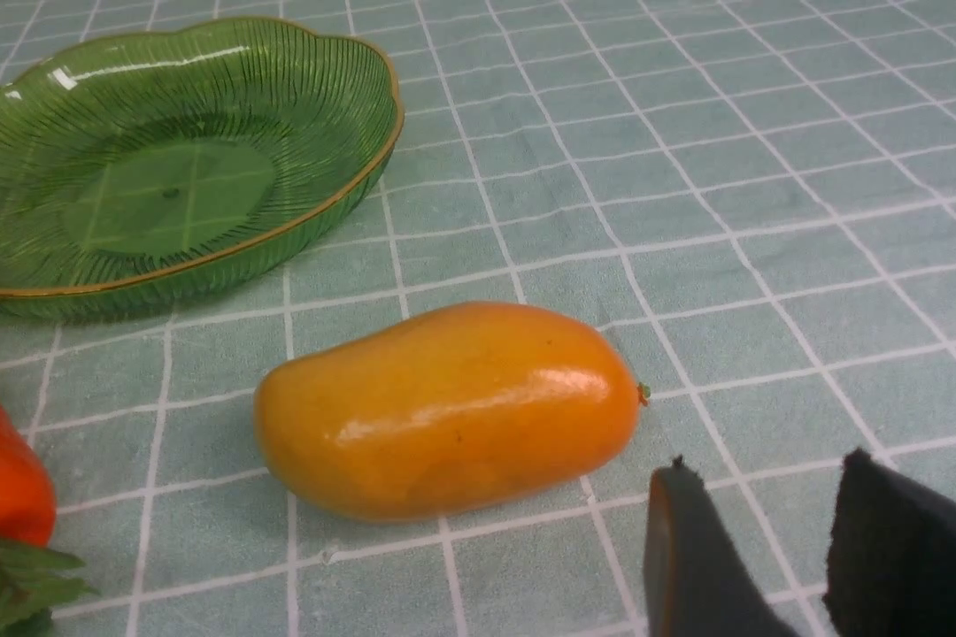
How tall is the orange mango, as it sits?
about 51 mm
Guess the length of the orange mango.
about 112 mm
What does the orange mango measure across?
about 62 mm
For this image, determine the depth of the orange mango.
about 227 mm
